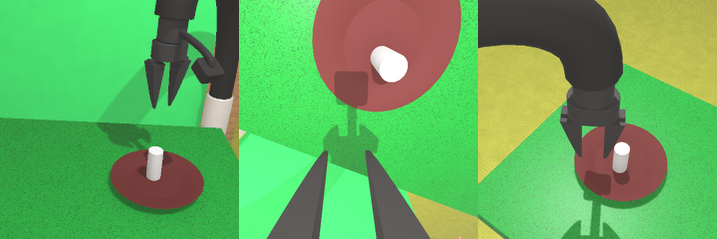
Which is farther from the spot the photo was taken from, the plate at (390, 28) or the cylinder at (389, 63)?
the plate
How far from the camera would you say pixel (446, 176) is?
~15.9 inches
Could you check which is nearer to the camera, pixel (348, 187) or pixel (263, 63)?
pixel (263, 63)
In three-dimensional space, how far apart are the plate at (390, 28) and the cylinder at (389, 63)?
~3.1 inches
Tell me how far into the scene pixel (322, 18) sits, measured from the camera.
~7.2 inches
